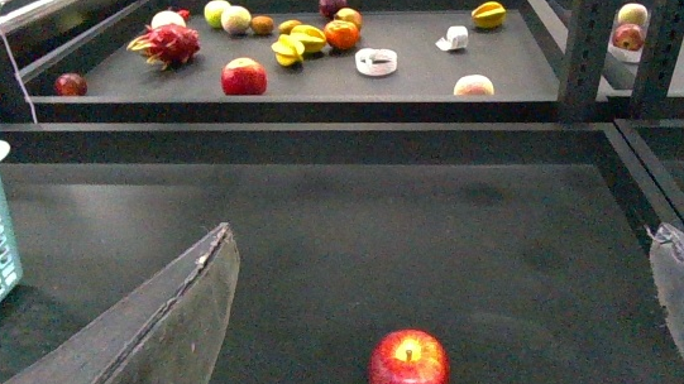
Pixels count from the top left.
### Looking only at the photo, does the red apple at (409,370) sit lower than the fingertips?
yes

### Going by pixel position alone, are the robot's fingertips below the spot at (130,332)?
no

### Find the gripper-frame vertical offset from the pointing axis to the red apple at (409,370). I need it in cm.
down 35.8 centimetres

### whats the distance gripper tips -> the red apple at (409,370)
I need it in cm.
41.4 centimetres

